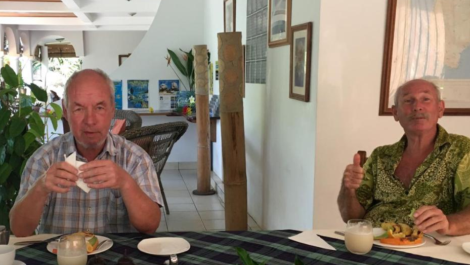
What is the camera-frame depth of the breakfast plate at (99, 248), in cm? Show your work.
Edges: (47, 250), (113, 242)
Physical size across the view ≈ 21.7 cm
Size in the image = sqrt((113 - 47)^2 + (250 - 242)^2) = 66 px
Focal length ≈ 490 px
Depth = focal length * physical size / size in the image = 490 * 21.7 / 66 = 161.1 cm
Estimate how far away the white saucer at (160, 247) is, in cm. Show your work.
Edges: (137, 246), (190, 246)
Physical size across the view ≈ 17.6 cm
Size in the image = 190 - 137 = 53 px
Depth = focal length * physical size / size in the image = 490 * 17.6 / 53 = 162.7 cm
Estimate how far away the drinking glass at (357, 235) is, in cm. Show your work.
Edges: (359, 219), (359, 254)
Physical size across the view ≈ 11.2 cm
Size in the image = 254 - 219 = 35 px
Depth = focal length * physical size / size in the image = 490 * 11.2 / 35 = 156.8 cm
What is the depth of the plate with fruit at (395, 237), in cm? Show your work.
Edges: (374, 236), (424, 236)
Physical size across the view ≈ 17.0 cm
Size in the image = 424 - 374 = 50 px
Depth = focal length * physical size / size in the image = 490 * 17.0 / 50 = 166.6 cm
